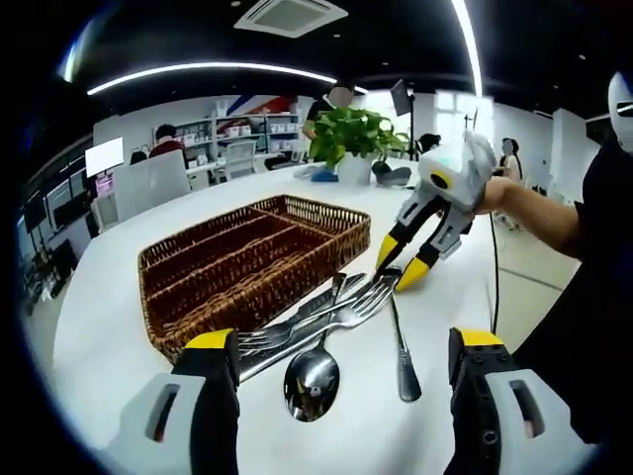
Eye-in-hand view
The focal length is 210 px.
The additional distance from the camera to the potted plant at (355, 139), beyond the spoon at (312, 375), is 49.8 centimeters.
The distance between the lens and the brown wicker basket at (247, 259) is 27.2 centimeters.
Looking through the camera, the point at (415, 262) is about 23.6 centimeters away.
